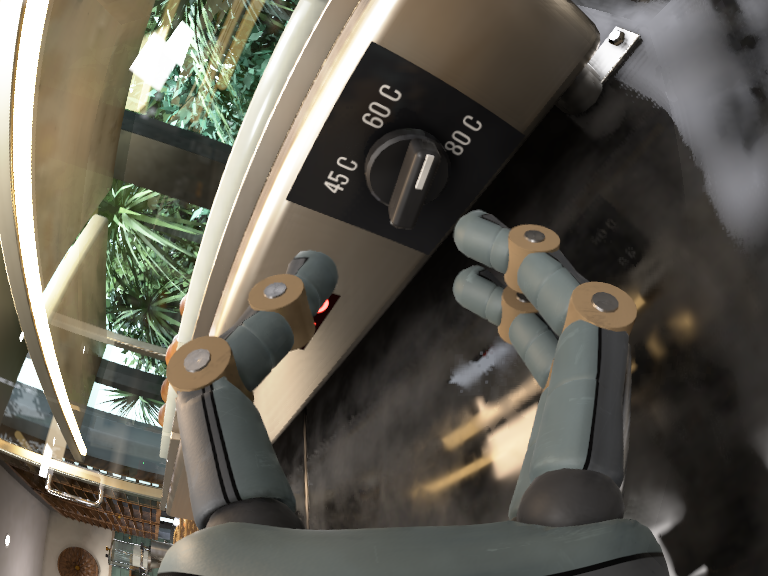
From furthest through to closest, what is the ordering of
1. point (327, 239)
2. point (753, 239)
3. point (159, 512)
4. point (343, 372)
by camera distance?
1. point (159, 512)
2. point (343, 372)
3. point (327, 239)
4. point (753, 239)

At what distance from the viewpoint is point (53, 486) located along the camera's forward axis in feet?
7.012

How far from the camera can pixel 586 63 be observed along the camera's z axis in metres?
0.144

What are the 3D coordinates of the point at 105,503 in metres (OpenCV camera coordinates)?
(-2.554, 1.976, 2.539)

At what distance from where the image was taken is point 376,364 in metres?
0.300

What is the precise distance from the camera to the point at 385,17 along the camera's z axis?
0.410ft

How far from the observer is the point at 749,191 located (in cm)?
9.2

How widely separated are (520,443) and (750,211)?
136mm

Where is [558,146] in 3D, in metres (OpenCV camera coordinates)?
(0.096, -0.078, 0.189)

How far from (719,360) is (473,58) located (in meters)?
0.147

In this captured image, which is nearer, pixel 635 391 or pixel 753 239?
pixel 753 239

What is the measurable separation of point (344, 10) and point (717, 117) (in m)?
0.161

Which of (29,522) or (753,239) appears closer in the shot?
(753,239)

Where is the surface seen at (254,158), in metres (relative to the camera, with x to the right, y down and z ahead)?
(-0.064, -0.064, 0.179)

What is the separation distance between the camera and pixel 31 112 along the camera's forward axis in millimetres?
178

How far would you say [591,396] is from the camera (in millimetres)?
53

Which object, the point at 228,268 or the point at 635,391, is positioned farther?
the point at 228,268

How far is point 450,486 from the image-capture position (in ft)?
0.615

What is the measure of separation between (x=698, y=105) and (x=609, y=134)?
5.0 cm

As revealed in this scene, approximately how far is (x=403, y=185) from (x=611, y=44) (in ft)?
0.495

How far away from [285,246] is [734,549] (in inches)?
9.12

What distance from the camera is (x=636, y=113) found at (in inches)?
5.71

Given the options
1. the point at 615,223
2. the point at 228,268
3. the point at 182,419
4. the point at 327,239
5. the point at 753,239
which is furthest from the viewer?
the point at 228,268
